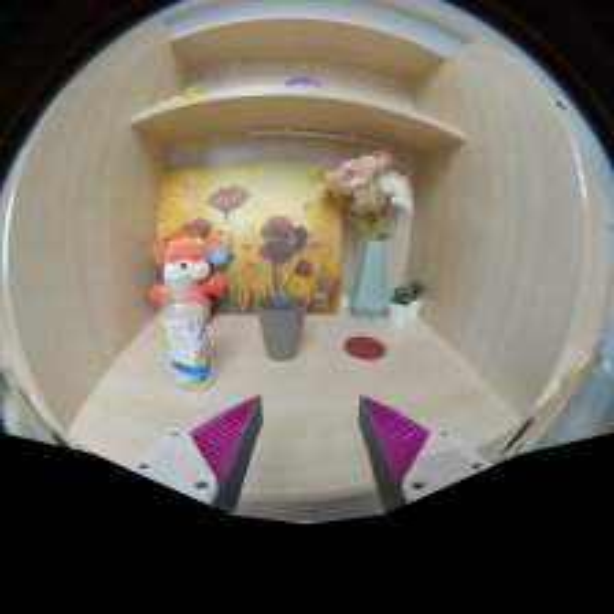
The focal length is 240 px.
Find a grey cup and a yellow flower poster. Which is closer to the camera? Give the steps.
Grey cup: at (283, 330), depth ≈ 39.6 cm
Yellow flower poster: at (264, 231), depth ≈ 57.1 cm
Comparison: 39.6 < 57.1
Closer to the camera: grey cup
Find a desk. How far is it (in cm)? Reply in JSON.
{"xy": [302, 385], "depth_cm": 37.2}
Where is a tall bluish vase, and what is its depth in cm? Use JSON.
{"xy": [371, 272], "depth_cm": 56.0}
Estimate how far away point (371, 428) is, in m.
0.117
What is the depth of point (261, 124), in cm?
47.4
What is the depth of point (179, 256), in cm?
46.3
